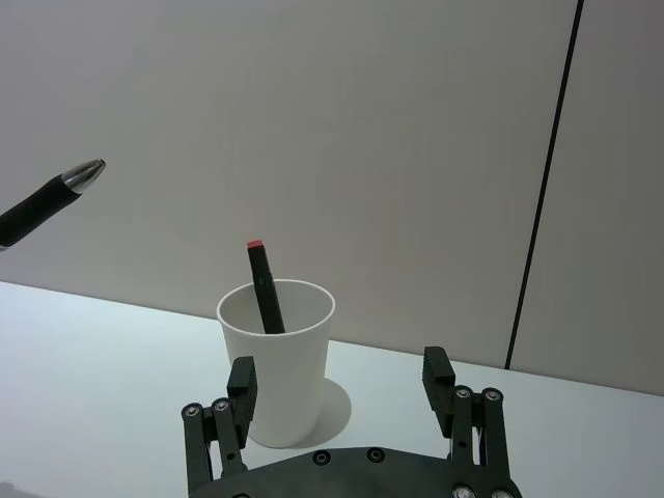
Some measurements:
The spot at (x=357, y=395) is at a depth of 14.9 in.
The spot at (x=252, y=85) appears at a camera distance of 15.6 in.
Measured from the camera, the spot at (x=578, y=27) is 12.0 in away.
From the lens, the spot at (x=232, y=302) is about 12.6 in away.
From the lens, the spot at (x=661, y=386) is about 14.7 in away.
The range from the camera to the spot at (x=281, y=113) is 15.6 in.
